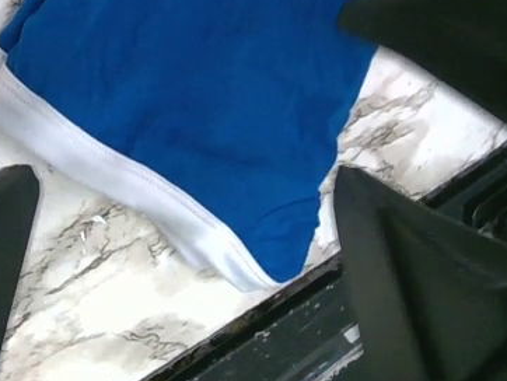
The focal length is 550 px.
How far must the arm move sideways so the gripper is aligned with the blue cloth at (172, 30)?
8 millimetres left
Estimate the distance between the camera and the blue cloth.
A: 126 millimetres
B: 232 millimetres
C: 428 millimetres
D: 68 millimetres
B
